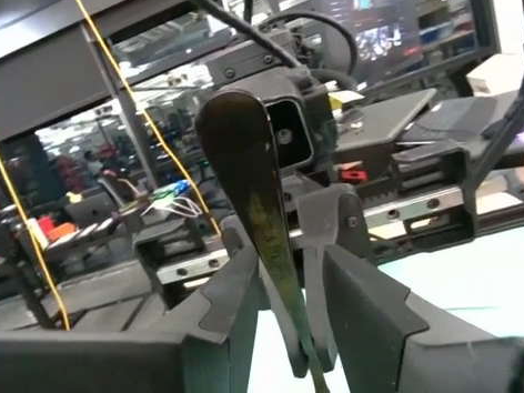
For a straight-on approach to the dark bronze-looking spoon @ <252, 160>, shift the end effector one centimetre to the left and three centimetres up.
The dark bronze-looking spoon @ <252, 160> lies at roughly nine centimetres from the camera.
